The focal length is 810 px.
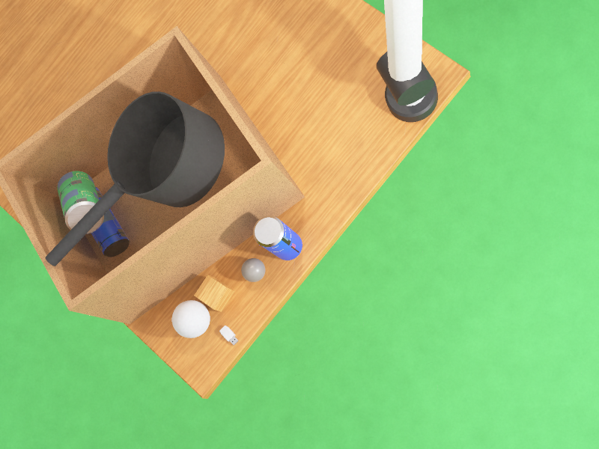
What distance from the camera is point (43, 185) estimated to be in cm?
150.6

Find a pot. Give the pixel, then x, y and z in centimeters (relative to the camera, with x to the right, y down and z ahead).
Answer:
[153, 159], at (-24.9, -11.2, 139.3)

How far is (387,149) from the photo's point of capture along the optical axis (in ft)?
4.77

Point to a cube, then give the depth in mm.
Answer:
(214, 293), 1428 mm

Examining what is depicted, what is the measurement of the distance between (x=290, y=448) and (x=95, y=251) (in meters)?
0.90

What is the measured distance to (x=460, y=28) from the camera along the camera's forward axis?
2306 mm

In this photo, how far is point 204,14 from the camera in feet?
5.27

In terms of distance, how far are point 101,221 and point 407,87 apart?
1.878 feet

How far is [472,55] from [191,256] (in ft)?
4.02

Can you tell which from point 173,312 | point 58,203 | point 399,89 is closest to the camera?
point 399,89

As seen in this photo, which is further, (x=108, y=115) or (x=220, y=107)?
(x=220, y=107)

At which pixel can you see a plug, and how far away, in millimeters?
(228, 334), 1443 millimeters

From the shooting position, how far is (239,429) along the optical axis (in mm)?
2212

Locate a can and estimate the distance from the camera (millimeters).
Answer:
(277,238), 1327 millimeters

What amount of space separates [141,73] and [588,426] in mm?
1380

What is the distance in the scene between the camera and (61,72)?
5.444 ft

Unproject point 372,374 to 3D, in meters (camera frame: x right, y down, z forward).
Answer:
(0.193, 0.397, 2.157)

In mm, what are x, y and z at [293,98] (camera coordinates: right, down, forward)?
(-12, -236, 1521)

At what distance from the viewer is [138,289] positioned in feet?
4.55

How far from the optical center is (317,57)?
5.010ft

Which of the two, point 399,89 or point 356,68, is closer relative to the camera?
point 399,89
